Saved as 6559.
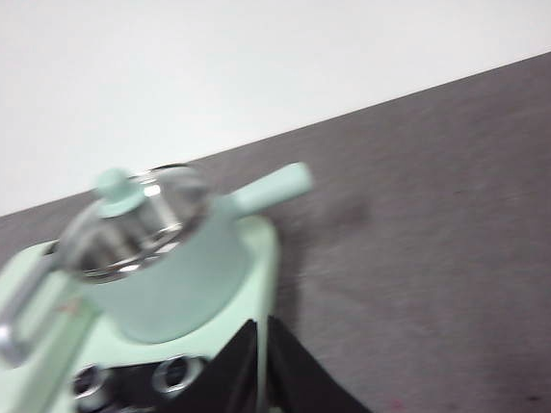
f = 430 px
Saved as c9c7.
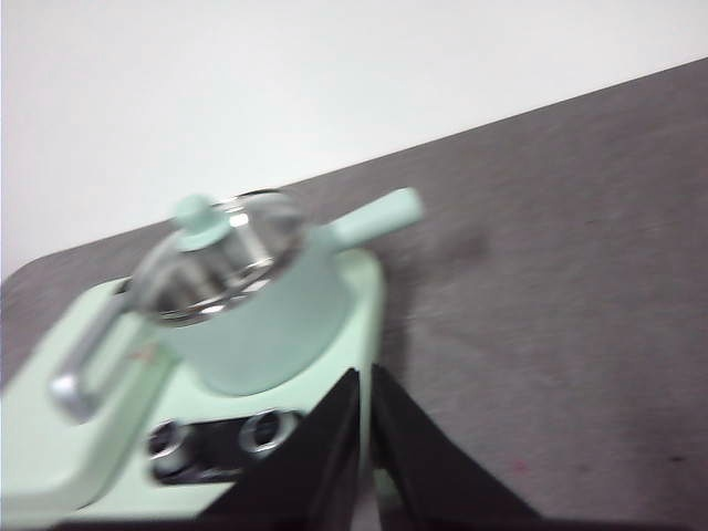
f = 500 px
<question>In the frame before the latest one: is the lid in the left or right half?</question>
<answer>Left.</answer>
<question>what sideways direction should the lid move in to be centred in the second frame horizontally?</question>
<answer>Right.</answer>
